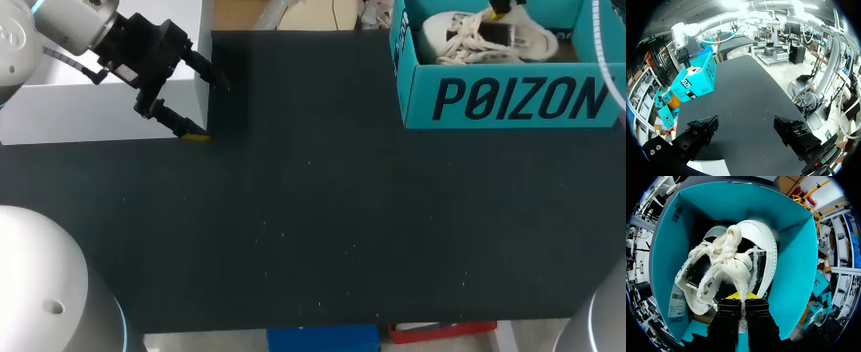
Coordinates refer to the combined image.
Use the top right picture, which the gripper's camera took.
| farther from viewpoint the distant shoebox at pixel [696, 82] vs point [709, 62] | point [709, 62] |
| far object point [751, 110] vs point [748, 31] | point [748, 31] |
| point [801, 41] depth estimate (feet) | 9.0 |
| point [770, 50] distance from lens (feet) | 6.8 |
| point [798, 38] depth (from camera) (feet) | 9.2 |
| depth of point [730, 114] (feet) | 1.1 |
